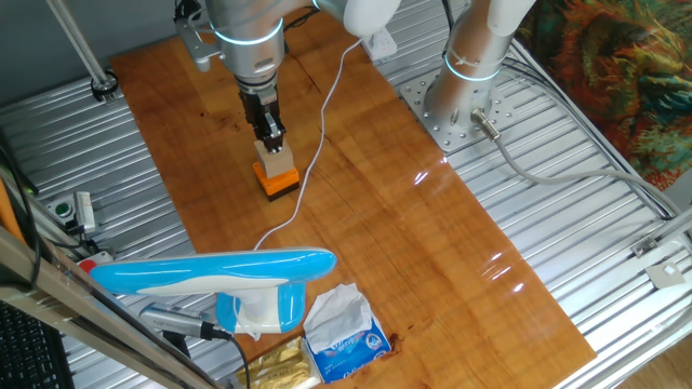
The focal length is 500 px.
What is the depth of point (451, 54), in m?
1.070
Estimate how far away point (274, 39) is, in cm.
70.3
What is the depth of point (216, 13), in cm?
64.3
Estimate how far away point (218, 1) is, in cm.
62.0
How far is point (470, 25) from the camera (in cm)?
97.8
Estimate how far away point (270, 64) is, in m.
0.735
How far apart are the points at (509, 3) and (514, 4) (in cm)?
1.4
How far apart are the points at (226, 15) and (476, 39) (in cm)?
54.7
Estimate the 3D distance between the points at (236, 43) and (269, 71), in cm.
7.0
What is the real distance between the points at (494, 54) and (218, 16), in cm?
60.2
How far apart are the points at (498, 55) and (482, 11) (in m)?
0.131
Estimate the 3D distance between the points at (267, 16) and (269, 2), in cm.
2.2
